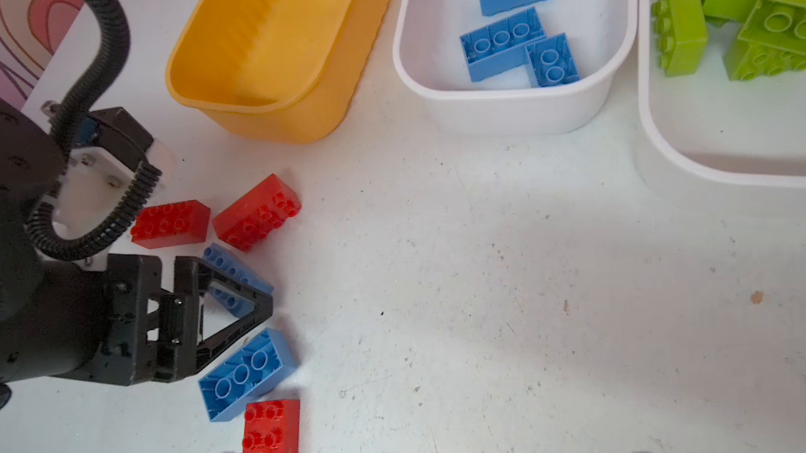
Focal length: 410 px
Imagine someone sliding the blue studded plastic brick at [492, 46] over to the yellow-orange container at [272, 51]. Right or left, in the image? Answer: left
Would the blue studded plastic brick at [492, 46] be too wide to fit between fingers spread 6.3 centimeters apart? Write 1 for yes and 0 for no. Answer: 0
